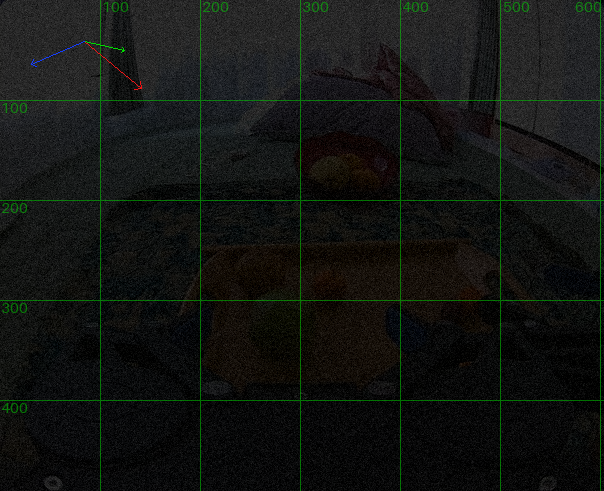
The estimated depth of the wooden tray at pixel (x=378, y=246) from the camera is 0.351 m.
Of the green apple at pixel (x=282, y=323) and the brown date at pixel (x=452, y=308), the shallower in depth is the green apple.
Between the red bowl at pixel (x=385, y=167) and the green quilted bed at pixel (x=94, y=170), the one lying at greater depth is the green quilted bed.
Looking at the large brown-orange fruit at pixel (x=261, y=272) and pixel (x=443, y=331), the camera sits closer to pixel (x=443, y=331).
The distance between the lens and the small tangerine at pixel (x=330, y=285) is 0.277 m.
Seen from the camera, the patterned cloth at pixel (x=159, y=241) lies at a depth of 0.382 m.
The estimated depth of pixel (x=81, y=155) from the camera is 1.018 m.
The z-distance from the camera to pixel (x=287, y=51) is 1.303 m.
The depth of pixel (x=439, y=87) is 1.381 m.
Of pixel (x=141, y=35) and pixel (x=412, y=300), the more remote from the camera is pixel (x=141, y=35).
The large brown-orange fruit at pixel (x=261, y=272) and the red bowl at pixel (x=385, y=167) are 0.405 m apart.
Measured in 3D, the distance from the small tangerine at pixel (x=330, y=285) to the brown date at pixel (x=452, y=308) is 0.131 m.
